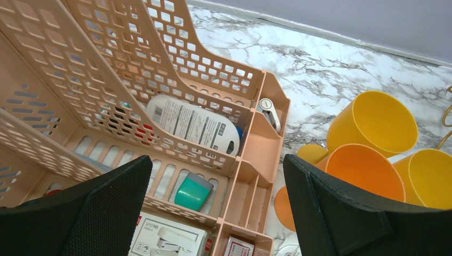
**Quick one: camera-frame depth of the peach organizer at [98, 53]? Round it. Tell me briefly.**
20 cm.

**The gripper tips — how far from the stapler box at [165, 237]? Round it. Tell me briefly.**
Distance is 18 cm.

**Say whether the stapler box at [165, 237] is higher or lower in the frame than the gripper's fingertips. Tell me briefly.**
The stapler box at [165, 237] is lower in the frame.

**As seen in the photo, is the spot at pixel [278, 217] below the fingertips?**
Yes.

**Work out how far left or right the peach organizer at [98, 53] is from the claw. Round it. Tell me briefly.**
Just about 10 cm left.

